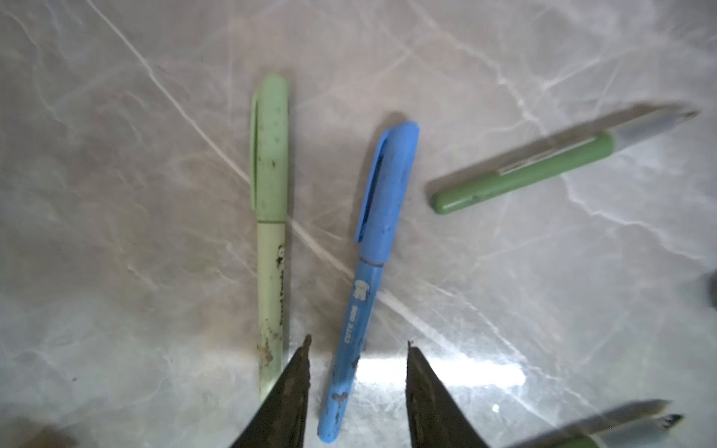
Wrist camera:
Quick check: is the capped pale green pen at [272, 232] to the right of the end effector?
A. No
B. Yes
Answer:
A.
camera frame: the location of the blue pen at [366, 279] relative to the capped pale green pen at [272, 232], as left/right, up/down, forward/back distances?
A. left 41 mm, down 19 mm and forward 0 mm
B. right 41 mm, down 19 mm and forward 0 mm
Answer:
B.
